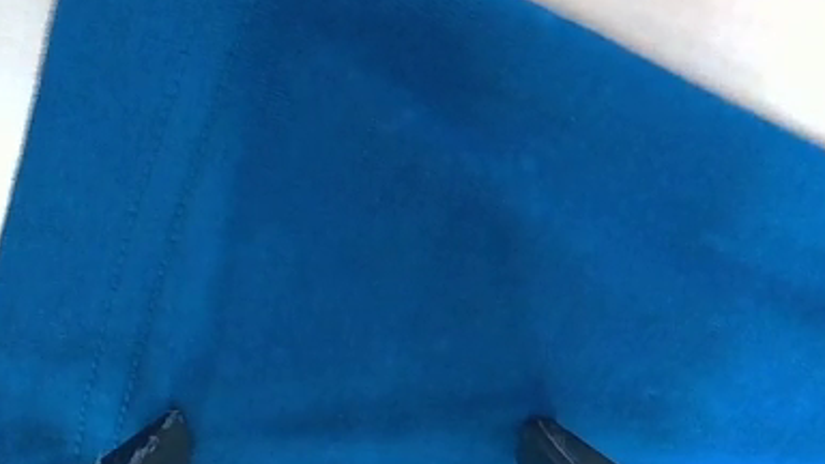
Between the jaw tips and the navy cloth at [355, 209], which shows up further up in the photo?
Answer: the navy cloth at [355, 209]
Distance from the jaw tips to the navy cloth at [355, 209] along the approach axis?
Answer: 2.4 centimeters
